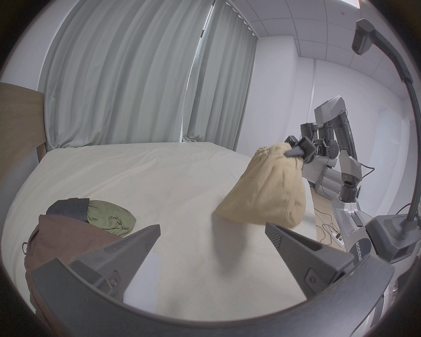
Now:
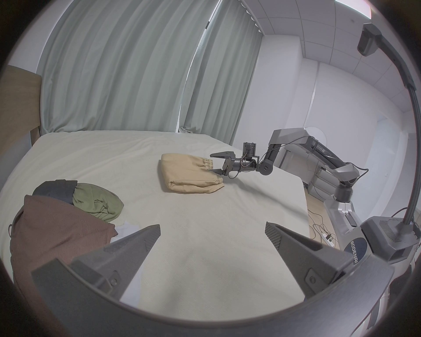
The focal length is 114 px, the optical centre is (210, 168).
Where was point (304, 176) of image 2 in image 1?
[311, 176]
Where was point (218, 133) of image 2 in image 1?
[221, 139]
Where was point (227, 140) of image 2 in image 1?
[230, 146]
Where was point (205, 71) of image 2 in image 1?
[204, 79]
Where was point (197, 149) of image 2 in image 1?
[201, 159]
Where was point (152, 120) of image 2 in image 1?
[156, 132]
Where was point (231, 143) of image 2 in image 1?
[234, 149]
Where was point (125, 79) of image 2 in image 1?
[127, 93]
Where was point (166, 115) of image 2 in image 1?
[169, 125]
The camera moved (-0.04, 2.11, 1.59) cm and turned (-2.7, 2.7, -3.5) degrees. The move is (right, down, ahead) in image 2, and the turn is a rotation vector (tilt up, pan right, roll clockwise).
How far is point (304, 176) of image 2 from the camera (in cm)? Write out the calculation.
Match in image 1: (311, 176)
Lens distortion: too large to triangulate
Depth: about 211.2 cm
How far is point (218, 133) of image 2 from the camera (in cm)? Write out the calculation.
Match in image 1: (221, 139)
Lens distortion: small
Without the rotation = (221, 139) rotated by (2.7, -2.7, 3.5) degrees = (218, 134)
Parallax in y = 134 - 133 = 1 px, too small to triangulate
Depth: about 191.6 cm
